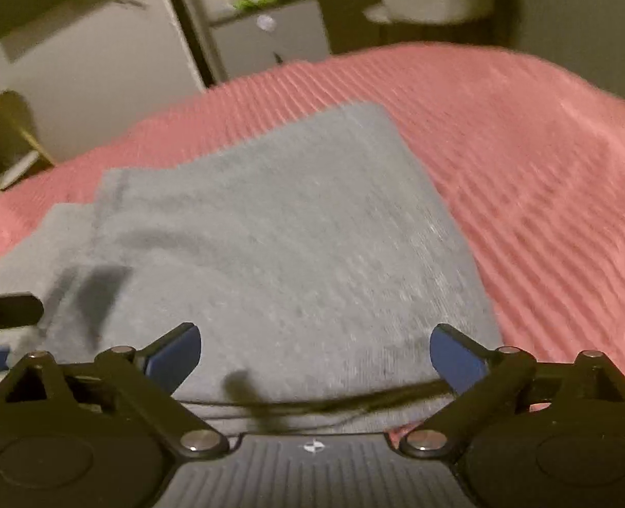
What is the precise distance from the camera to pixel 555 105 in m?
0.317

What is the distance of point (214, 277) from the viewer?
249 mm

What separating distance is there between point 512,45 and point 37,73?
2.262 m

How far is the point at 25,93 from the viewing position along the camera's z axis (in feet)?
4.994

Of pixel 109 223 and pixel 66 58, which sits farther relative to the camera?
pixel 66 58

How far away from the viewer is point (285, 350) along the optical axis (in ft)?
0.647

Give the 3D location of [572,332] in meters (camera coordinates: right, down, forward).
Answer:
(0.135, 0.042, 0.166)

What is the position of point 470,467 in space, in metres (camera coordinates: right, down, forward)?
(0.024, 0.033, 0.050)

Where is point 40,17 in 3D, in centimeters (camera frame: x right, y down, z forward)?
(-136.9, -116.5, 129.3)

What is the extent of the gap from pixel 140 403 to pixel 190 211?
0.832 ft

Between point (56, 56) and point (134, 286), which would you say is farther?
point (56, 56)

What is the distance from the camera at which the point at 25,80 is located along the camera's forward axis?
1473 mm

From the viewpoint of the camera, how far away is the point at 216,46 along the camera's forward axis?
1240 millimetres

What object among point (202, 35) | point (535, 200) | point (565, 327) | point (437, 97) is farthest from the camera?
point (202, 35)

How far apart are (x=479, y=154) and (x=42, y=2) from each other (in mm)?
2040

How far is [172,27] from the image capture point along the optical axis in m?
1.514

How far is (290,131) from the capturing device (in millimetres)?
320

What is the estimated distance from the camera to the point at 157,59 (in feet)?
5.276

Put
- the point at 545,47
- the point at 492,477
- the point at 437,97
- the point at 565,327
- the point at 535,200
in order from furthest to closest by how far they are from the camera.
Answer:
1. the point at 545,47
2. the point at 437,97
3. the point at 535,200
4. the point at 565,327
5. the point at 492,477

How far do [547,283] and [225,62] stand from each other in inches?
54.79

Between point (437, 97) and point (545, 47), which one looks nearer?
point (437, 97)

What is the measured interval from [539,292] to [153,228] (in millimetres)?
283

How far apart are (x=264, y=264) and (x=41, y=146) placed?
87.06 inches
